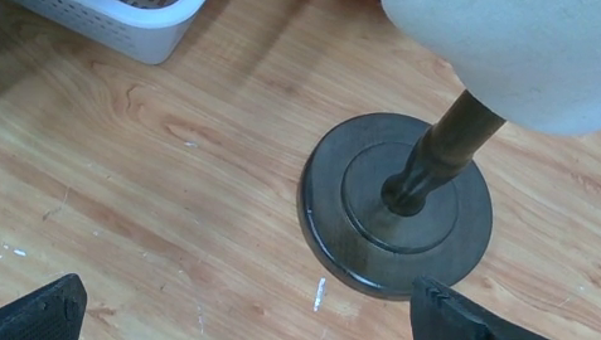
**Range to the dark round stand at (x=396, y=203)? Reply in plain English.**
I'd estimate 40.5 cm.

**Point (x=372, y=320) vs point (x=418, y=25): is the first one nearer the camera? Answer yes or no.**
No

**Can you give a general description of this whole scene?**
A dark pole on a round base stands on a light brown floor with a wood-grain pattern, and a rounded whitish object is at the top of the pole. Part of a white basket with small holes shows at the upper left. Two dark gripper fingers poke in along the bottom edge, and a few pale specks are scattered on the floor.

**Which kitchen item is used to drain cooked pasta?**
A colander

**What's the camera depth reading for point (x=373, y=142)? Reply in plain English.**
Estimated at 44.1 cm.

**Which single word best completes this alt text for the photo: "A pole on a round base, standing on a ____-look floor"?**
Wood

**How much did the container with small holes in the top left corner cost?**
Can't tell from the photo

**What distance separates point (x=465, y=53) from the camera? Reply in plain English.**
Roughly 18.5 cm.

